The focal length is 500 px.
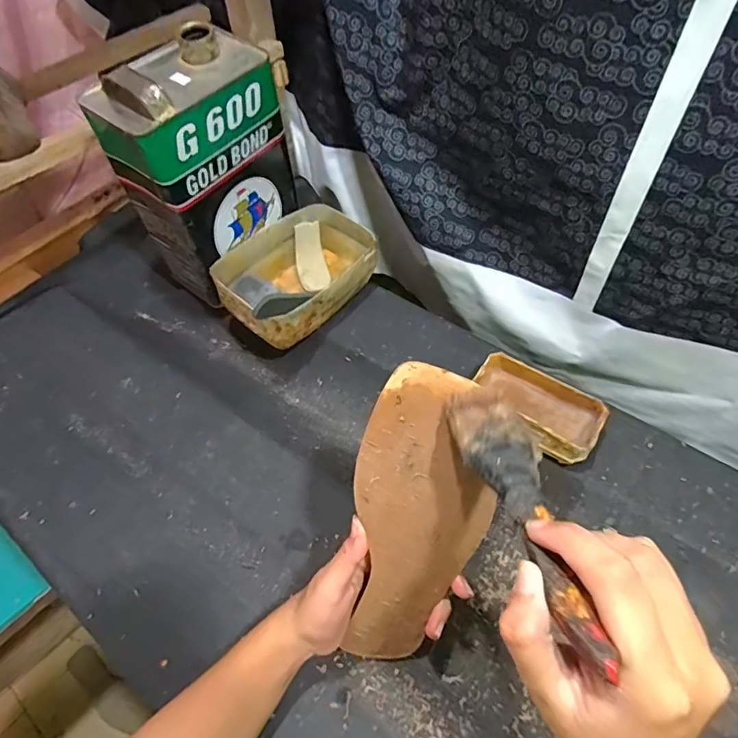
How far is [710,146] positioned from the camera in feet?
1.517

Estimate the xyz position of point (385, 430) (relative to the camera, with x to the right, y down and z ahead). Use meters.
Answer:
(0.010, 0.038, 0.308)

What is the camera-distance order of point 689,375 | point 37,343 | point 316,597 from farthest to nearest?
point 689,375, point 37,343, point 316,597

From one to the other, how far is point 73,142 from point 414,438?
19.66 inches

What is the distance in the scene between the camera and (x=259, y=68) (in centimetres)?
47.9

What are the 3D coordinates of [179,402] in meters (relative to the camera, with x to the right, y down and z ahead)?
(-0.209, 0.037, 0.550)

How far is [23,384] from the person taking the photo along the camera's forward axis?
56.8 cm

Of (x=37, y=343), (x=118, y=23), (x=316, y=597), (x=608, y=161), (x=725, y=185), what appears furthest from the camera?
(x=118, y=23)

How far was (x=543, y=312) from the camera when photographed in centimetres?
71.3

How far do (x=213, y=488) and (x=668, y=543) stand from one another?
16.71 inches

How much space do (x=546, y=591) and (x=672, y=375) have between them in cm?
59.2

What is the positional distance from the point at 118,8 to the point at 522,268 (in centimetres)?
72.3

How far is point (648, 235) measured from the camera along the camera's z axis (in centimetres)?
55.3

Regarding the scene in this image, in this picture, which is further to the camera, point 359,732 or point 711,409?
point 711,409

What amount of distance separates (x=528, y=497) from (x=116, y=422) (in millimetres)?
459

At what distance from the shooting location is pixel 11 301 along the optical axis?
629mm

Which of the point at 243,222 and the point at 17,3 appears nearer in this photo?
the point at 243,222

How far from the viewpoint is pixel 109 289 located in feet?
2.186

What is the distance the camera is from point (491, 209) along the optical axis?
26.23 inches

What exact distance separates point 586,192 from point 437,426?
1.311 ft

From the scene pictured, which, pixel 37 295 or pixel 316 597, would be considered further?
pixel 37 295

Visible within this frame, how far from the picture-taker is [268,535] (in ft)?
1.523

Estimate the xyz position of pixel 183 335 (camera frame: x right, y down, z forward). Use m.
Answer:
(-0.241, -0.044, 0.651)
